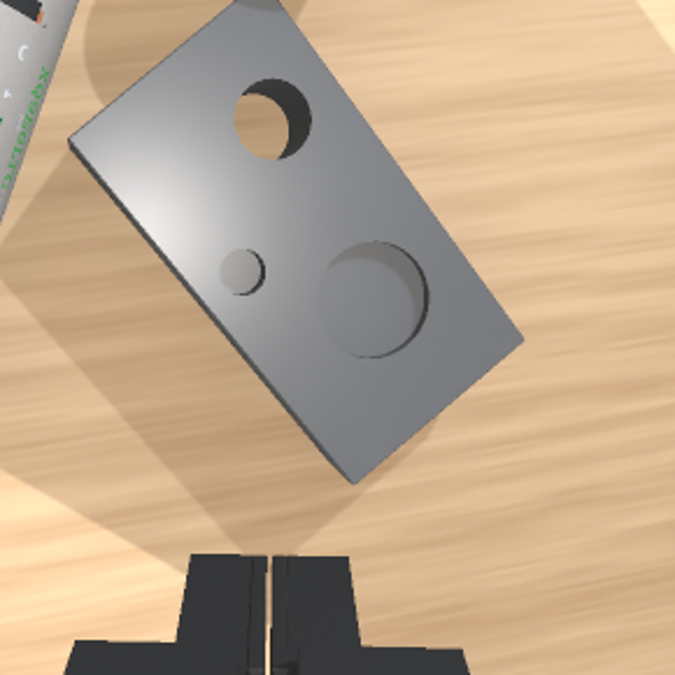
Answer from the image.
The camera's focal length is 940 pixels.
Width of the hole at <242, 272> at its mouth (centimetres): 1.2
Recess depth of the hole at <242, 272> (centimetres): 0.8
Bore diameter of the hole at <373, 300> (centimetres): 3.2
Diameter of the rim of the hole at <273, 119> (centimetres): 2.0
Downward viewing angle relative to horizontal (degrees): 74
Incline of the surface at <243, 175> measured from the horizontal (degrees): 0
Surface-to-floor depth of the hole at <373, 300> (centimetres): 0.4
